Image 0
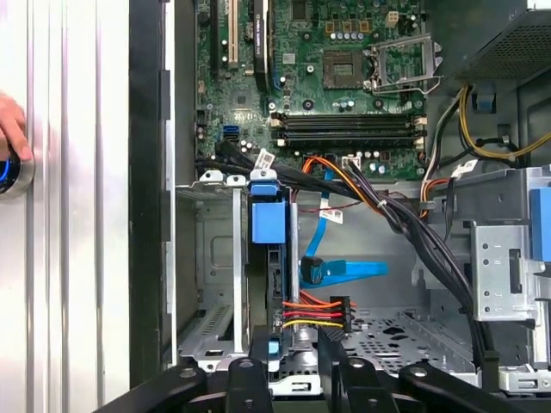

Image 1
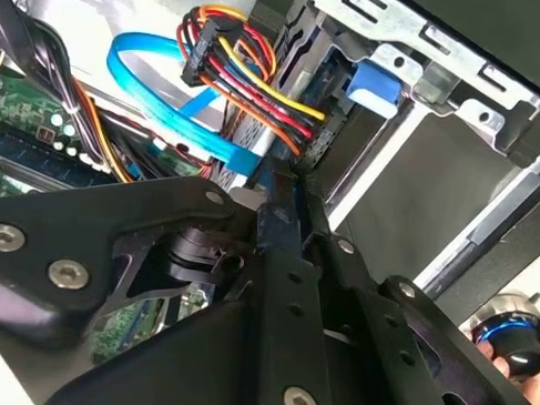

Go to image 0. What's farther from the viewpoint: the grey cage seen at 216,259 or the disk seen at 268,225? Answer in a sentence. The grey cage is the more distant one.
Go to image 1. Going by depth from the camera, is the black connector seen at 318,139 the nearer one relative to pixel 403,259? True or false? True.
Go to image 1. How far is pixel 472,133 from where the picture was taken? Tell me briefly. 8.2 inches from the camera.
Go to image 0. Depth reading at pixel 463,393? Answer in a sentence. It's 3.8 inches away.
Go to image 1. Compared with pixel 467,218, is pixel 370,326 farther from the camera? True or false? False.
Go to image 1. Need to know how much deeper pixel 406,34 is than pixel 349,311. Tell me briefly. About 0.9 inches.
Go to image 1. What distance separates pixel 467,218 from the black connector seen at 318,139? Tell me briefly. About 2.5 inches, straight-line.
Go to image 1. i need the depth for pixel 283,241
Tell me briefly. 4.2 inches from the camera.
